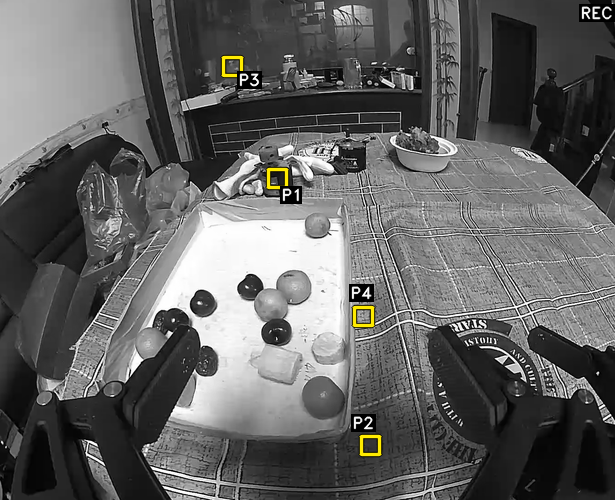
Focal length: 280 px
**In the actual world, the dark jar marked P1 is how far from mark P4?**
Approximately 0.29 m.

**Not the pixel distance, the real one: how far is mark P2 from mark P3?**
About 1.65 m, straight-line.

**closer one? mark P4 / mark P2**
I'd say mark P2.

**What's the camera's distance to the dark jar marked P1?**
I'd estimate 0.47 m.

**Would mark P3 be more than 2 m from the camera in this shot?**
no

